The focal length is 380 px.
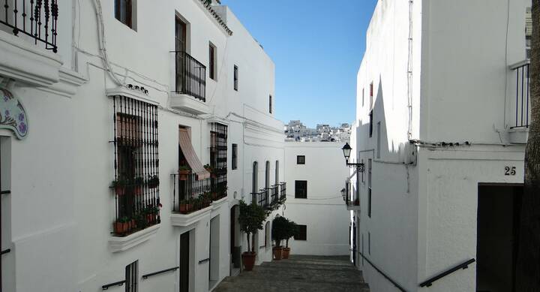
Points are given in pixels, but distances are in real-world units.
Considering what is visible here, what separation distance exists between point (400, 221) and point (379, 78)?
14.8ft

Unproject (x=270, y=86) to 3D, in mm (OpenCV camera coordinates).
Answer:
(18, -2892, 18344)

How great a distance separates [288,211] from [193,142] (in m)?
15.9

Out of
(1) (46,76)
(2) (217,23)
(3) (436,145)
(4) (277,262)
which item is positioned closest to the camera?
(1) (46,76)

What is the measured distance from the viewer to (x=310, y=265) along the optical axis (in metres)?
15.5

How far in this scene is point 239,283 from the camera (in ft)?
36.3

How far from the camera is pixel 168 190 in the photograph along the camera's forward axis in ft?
25.7

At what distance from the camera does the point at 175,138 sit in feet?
26.8

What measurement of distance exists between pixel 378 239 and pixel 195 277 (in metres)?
4.72

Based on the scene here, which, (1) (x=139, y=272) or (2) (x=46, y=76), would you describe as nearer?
(2) (x=46, y=76)

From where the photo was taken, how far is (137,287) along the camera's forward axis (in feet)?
21.9

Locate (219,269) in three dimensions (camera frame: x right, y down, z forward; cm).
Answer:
(-148, 362, 1098)

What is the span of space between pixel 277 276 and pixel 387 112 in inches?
258

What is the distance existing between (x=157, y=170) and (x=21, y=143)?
3.31 metres

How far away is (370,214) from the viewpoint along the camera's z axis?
11680mm

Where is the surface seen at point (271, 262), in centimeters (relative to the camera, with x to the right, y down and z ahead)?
(5, 515, 1666)

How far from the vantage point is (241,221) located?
13.0m

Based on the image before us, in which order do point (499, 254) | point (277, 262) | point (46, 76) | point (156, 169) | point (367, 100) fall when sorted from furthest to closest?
point (277, 262) → point (367, 100) → point (499, 254) → point (156, 169) → point (46, 76)

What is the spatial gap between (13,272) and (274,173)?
16.0m

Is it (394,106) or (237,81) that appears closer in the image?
(394,106)

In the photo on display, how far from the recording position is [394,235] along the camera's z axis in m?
7.56

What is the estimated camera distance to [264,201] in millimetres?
16266

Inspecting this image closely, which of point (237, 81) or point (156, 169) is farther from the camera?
point (237, 81)
